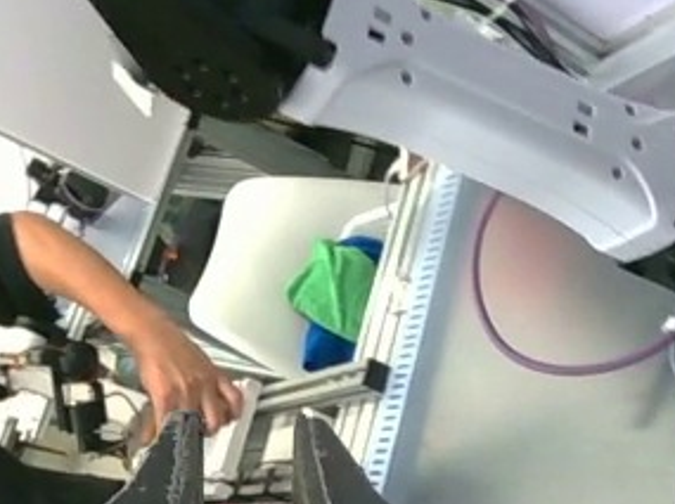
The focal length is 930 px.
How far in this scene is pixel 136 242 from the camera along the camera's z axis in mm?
2389

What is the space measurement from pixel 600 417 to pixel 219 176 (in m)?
2.110

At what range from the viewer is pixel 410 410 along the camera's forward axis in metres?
0.878

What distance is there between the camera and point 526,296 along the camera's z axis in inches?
31.54

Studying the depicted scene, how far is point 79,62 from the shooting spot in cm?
222.6

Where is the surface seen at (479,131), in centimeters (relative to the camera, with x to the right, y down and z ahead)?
(6.7, -5.7, 45.3)

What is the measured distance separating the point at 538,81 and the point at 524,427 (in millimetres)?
343

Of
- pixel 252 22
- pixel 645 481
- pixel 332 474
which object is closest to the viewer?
pixel 332 474

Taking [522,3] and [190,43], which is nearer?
[190,43]

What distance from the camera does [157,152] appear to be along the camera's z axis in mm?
2359

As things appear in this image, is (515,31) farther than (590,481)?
Yes

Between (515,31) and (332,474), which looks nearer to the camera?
(332,474)

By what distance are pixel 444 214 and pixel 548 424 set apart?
1.085 feet

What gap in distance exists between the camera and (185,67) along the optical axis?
400mm

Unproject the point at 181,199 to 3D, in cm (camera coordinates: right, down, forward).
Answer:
(-47.7, -15.6, 280.1)

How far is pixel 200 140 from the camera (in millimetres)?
2517

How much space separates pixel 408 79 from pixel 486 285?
0.453m

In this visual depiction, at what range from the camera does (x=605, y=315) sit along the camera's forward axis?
0.707 m

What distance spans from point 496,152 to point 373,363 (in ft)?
1.631

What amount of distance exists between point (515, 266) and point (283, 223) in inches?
34.59

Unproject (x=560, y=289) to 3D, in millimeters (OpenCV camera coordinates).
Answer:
(179, 31, 766)

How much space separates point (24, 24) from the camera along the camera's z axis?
7.078 ft

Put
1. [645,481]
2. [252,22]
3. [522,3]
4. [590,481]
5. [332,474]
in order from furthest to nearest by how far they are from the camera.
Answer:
[522,3] > [590,481] > [645,481] > [252,22] > [332,474]
